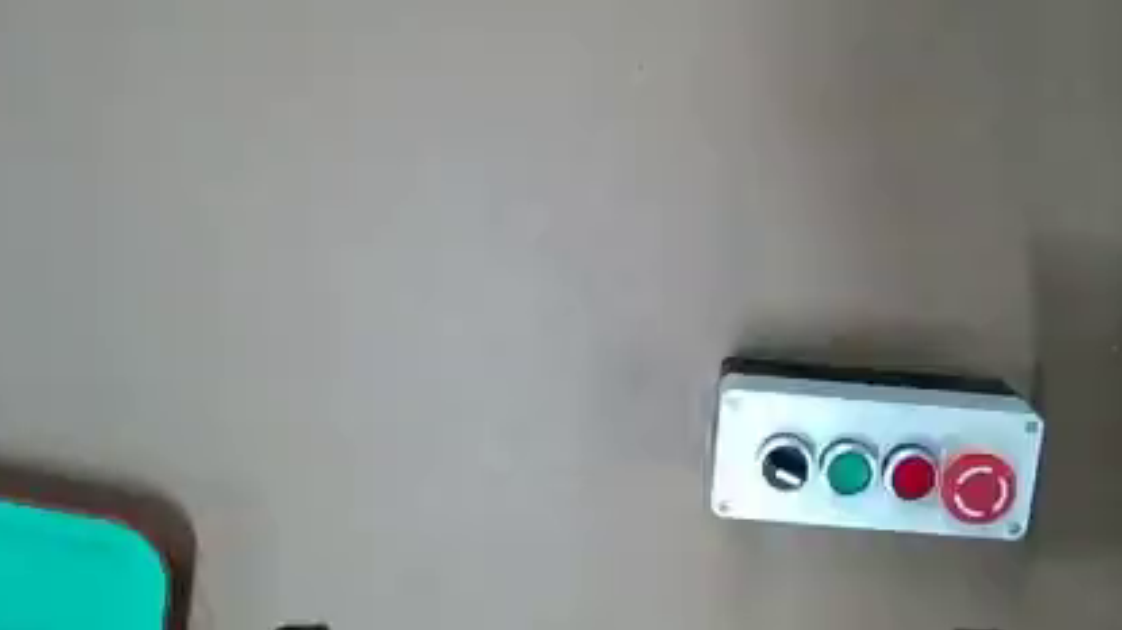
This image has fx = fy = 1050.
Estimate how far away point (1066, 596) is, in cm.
64.1
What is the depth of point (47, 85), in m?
0.575
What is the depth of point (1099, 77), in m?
0.581
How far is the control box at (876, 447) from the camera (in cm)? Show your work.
Real size ≈ 17.3 cm
Edge pixels: (713, 433), (1039, 462)
Apparent size = sqrt((1039 - 713)^2 + (462 - 433)^2) = 327 px
Depth = focal length * real size / apparent size = 1050 * 17.3 / 327 = 55.6 cm
